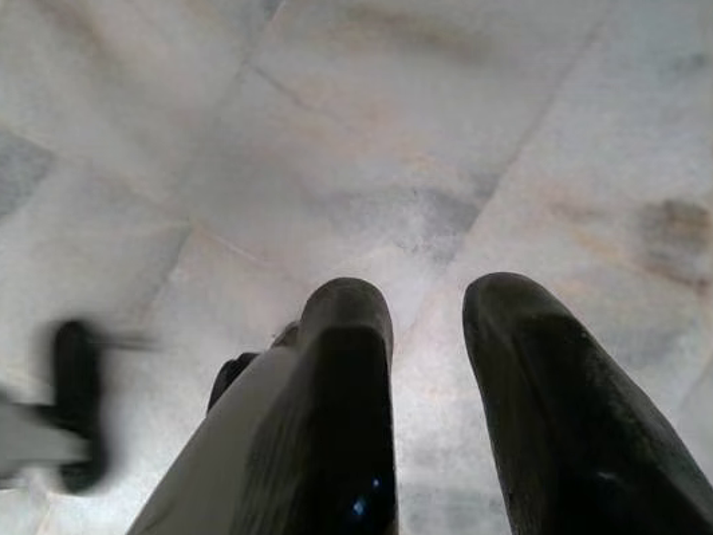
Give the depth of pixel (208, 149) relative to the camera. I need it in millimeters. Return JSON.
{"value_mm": 616}

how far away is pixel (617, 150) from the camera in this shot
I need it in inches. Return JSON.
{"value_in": 24.4}

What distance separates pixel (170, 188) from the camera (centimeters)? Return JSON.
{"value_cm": 61.6}

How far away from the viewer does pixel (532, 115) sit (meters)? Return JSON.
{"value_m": 0.617}

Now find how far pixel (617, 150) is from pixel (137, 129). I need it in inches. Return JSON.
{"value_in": 21.7}

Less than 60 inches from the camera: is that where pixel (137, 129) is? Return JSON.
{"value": true}

